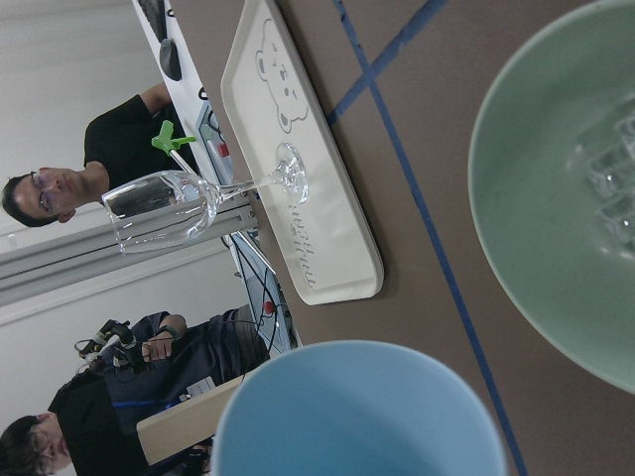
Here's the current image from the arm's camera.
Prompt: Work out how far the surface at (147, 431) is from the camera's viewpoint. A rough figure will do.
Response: approximately 45in

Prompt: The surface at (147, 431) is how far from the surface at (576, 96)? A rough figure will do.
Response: approximately 48in

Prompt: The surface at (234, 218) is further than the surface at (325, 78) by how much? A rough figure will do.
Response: approximately 11in

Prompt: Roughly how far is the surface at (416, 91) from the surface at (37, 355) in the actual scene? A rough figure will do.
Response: approximately 96in

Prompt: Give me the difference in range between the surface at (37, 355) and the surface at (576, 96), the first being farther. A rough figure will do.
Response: approximately 79in

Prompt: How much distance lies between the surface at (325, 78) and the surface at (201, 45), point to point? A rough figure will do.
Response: approximately 14in

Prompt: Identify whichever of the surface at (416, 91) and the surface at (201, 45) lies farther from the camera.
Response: the surface at (201, 45)

